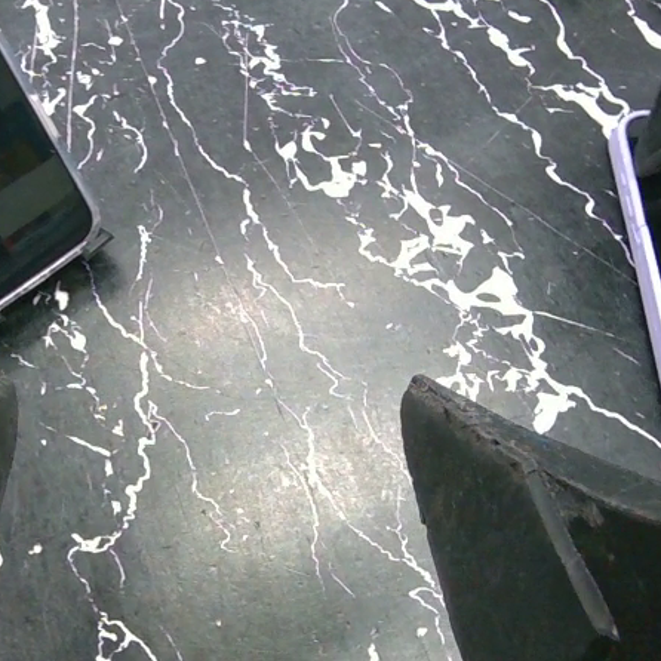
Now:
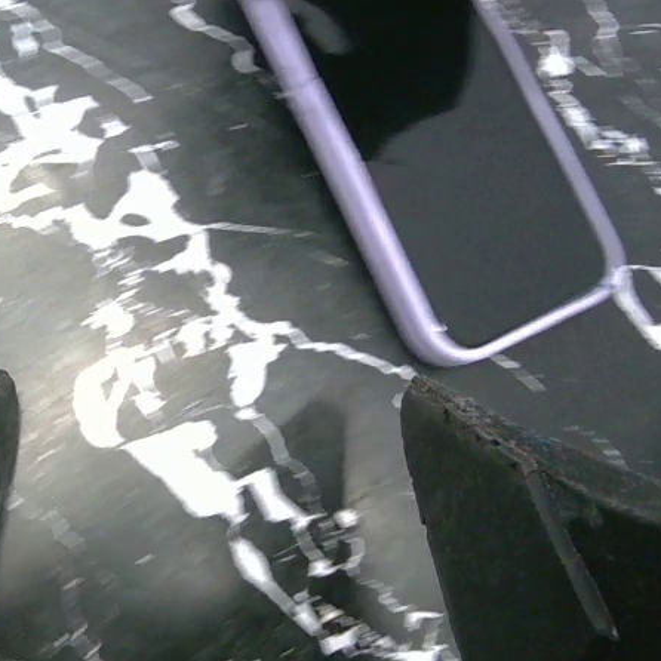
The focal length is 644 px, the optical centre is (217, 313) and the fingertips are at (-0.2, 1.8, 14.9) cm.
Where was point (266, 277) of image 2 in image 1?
[573, 355]
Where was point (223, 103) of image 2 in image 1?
[566, 235]
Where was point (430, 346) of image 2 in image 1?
out of view
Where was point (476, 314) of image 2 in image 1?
out of view
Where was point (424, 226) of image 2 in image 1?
out of view
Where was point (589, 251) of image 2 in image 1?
out of view
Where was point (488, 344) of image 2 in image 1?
out of view
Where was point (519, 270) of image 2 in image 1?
out of view
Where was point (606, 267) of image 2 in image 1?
out of view
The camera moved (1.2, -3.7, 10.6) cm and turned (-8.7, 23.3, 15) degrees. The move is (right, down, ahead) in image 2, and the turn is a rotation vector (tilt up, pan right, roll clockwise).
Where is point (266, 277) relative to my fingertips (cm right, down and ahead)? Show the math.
Same point in image 1: (573, 355)
Lens distortion: small
Corrected for the turn = (573, 355) rotated by (8.7, -23.3, -15) degrees = (271, 206)
Shift in y = 206 - 277 = -71 px
Pixels from centre = 206 - 313 = -107 px
Depth = (focal length · move down - pixels from centre · move ahead) / shift = (644 · (-3.7) - (-107) · 10.6) / (-71) = (-2382.8 - (-1134.2)) / (-71) = -1248.6 / (-71) = 17.6 cm
Right of the camera = (x - centre x) · depth / focal length = (266 - 217) · 17.6 / 644 = 1.3 cm
Down from the camera = (y - centre y) · depth / focal length = (277 - 313) · 17.6 / 644 = -1.0 cm
From the fingertips = (right, down, depth) - fingertips = (1.3, -1.0, 17.6) - (-0.2, 1.8, 14.9) = (1.5, -2.8, 2.7) cm
Would the fingertips close on that exact spot? no
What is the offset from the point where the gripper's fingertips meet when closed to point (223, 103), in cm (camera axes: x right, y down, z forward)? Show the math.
Same point in image 1: (566, 235)
Lens distortion: small, but the shift is too small to rely on once the turn is undone
Depth by eye ≈ 19.1 cm
Right of the camera = (x - centre x) · depth / focal length = (223 - 217) · 19.1 / 644 = 0.2 cm
Down from the camera = (y - centre y) · depth / focal length = (103 - 313) · 19.1 / 644 = -6.2 cm
From the fingertips = (right, down, depth) - fingertips = (0.2, -6.2, 19.1) - (-0.2, 1.8, 14.9) = (0.4, -8.0, 4.2) cm
Would the fingertips close on that exact spot? no
